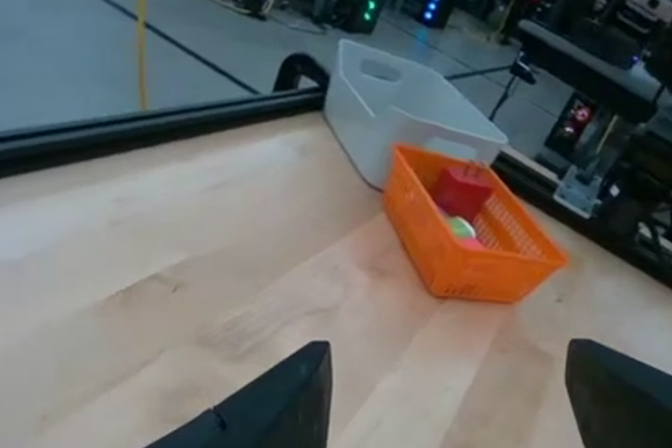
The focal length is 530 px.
In reality, the orange basket is 16.2 cm wide.
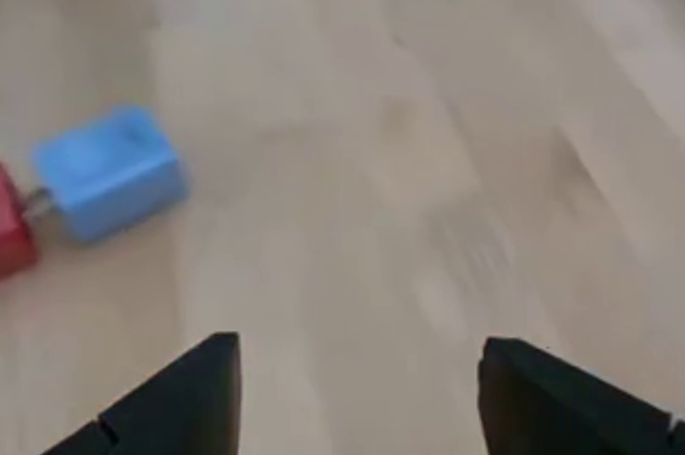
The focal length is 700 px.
In reality, the cube @ (109, 172) is 5.4 cm wide.
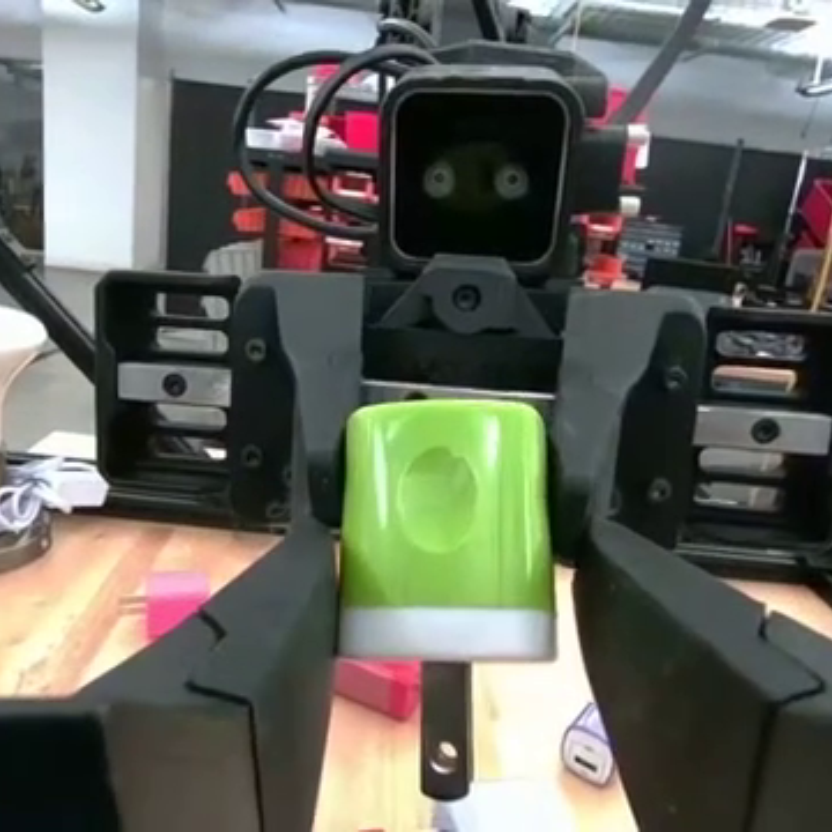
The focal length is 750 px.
In reality, the green block @ (447, 535) is 2.7 cm wide.
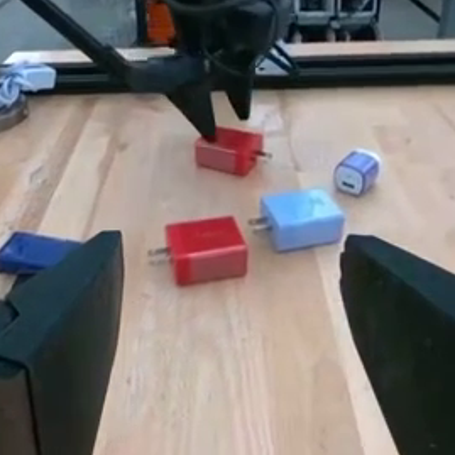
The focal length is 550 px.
In reality, the red block @ (205, 242) is 5.6 cm wide.
